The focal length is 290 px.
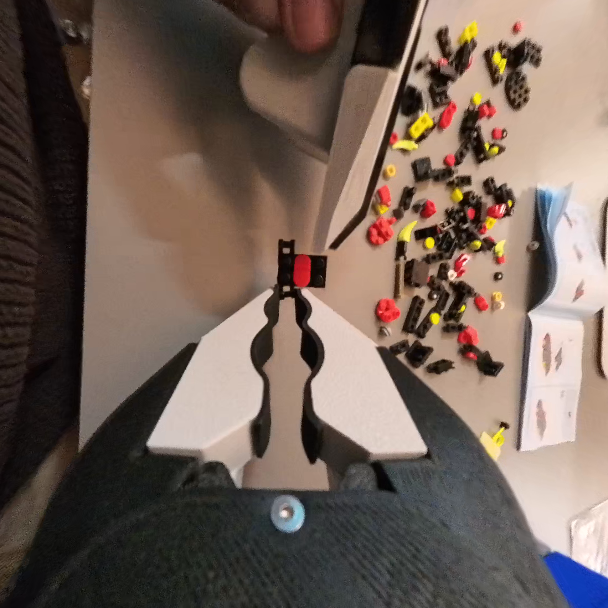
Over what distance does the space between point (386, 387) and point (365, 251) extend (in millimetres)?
139

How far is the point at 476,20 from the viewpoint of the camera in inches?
10.20

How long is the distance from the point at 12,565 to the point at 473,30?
466 mm

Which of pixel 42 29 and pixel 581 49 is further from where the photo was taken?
pixel 581 49

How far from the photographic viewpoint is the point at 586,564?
34.8 cm

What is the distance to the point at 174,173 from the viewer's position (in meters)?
0.147

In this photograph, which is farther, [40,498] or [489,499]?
[40,498]

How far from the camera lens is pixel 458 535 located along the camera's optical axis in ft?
0.156

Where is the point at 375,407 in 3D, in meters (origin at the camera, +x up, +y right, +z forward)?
(-0.027, 0.018, 0.074)

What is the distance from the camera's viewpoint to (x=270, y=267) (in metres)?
0.171

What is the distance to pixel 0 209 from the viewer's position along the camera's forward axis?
8.2 centimetres

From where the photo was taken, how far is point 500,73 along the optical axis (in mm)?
268

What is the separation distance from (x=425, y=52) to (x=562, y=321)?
0.291 meters

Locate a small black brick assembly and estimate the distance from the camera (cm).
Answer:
[301,268], 14.0 cm

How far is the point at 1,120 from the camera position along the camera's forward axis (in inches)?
3.26

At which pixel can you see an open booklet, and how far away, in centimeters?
(554, 306), 29.9 centimeters

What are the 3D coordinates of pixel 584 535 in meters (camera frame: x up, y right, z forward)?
(-0.272, 0.327, 0.345)
